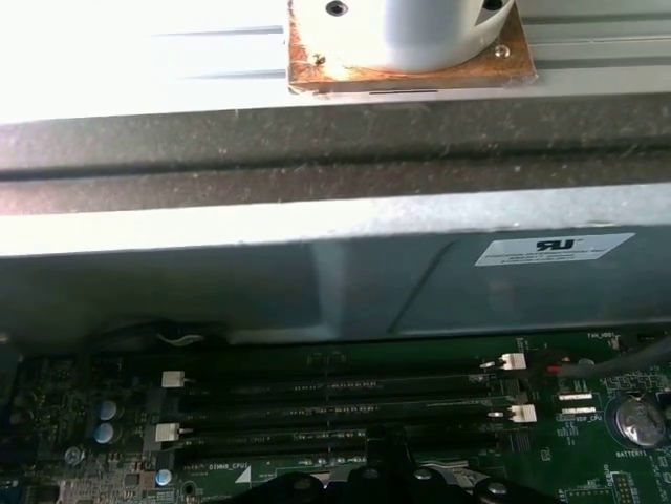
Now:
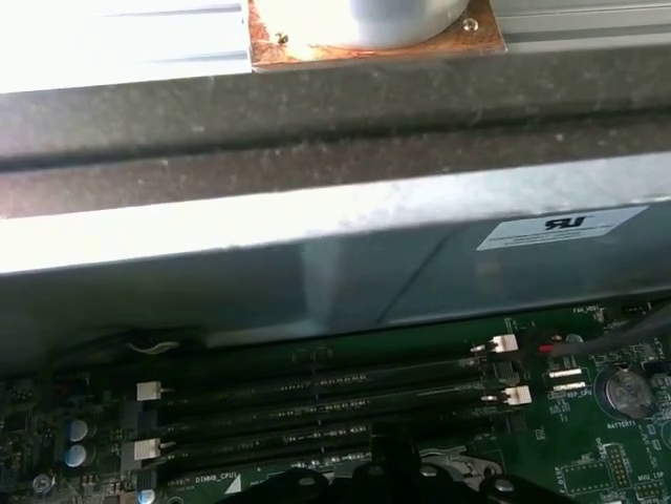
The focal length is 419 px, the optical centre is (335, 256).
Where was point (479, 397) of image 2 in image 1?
[486, 413]
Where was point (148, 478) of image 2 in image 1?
[166, 459]
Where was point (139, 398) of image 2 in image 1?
[164, 385]
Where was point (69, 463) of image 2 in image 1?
[98, 439]
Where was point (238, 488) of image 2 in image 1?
[248, 479]
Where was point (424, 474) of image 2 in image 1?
[418, 477]
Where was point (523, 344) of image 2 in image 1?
[532, 364]
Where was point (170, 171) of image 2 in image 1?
[199, 182]
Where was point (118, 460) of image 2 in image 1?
[141, 441]
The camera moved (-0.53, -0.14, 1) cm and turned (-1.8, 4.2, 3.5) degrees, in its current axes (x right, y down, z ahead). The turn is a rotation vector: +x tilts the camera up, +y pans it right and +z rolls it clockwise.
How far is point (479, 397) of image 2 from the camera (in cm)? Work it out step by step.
In image 1: (486, 413)
Lens distortion: small
With the camera's turn undone = (486, 413) rotated by (1.8, -4.2, -3.5) degrees = (459, 386)
Shift in x = 459 - 479 = -20 px
Pixels from centre = 459 - 335 = 124 px
Depth = (focal length * move right - pixels from centre * move ahead) / shift = (419 * (-0.53) - 124 * 1) / (-20) = (-222.07 - 124) / (-20) = -346.07 / (-20) = 17.3 cm
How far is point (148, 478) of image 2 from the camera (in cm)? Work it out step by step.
In image 1: (166, 459)
Lens distortion: small
With the camera's turn undone = (166, 459) rotated by (1.8, -4.2, -3.5) degrees = (145, 460)
Shift in y = 460 - 478 = -18 px
Pixels from centre = 460 - 256 = 204 px
Depth = (focal length * move down - pixels from centre * move ahead) / shift = (419 * (-0.14) - 204 * 1) / (-18) = (-58.66 - 204) / (-18) = -262.66 / (-18) = 14.6 cm
